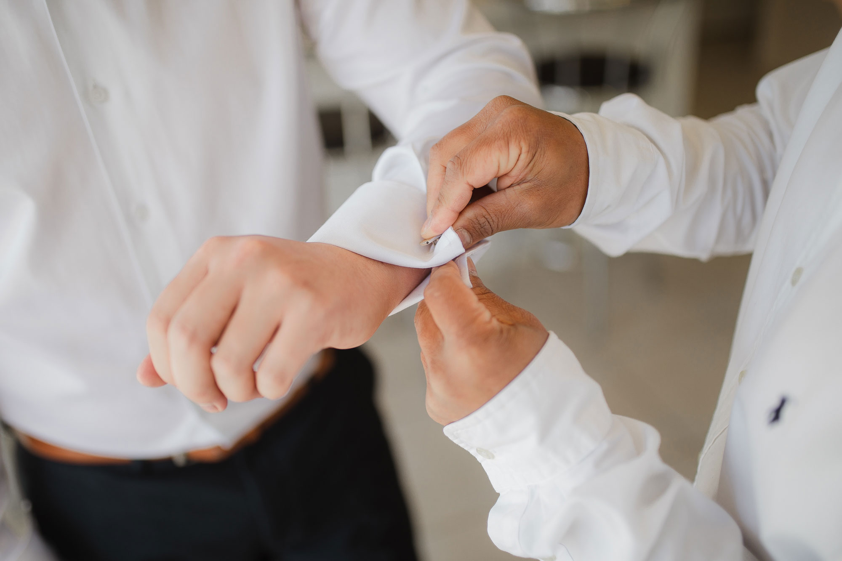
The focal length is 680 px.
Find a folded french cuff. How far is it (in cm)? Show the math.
Location: (394, 232)
Opposite edges: (338, 208), (476, 260)
Size in pixels = sqrt((476 - 338)^2 + (260 - 208)^2) = 147 px
Physical size ≈ 11.0 cm
Distance = focal length * physical size / size in pixels = 680 * 11.0 / 147 = 50.9 cm
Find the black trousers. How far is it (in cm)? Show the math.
Location: (243, 491)
Opposite edges: (38, 521), (391, 467)
Size in pixels = sqrt((391 - 38)^2 + (521 - 467)^2) = 357 px
Physical size ≈ 36.2 cm
Distance = focal length * physical size / size in pixels = 680 * 36.2 / 357 = 69.0 cm
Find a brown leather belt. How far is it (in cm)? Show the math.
Location: (188, 455)
Opposite edges: (32, 452), (332, 366)
Size in pixels = sqrt((332 - 32)^2 + (452 - 366)^2) = 312 px
Physical size ≈ 30.6 cm
Distance = focal length * physical size / size in pixels = 680 * 30.6 / 312 = 66.7 cm
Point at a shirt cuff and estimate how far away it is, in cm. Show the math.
Location: (536, 421)
Opposite edges: (480, 463), (593, 381)
Size in pixels = sqrt((593 - 480)^2 + (463 - 381)^2) = 140 px
Physical size ≈ 8.7 cm
Distance = focal length * physical size / size in pixels = 680 * 8.7 / 140 = 42.3 cm
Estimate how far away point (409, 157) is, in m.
0.56
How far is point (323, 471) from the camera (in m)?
0.71
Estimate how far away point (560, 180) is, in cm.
50.0
